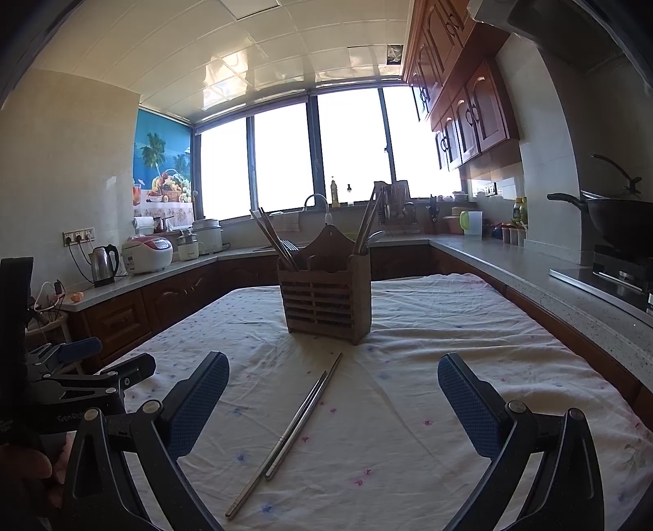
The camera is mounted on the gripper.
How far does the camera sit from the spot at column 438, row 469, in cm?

14.2 centimetres

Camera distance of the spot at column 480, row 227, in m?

1.189 metres

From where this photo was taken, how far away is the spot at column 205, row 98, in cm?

167.4 centimetres

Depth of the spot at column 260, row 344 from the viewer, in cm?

40.0 centimetres

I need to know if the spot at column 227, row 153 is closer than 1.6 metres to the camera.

No

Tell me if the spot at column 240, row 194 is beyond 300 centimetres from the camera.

No

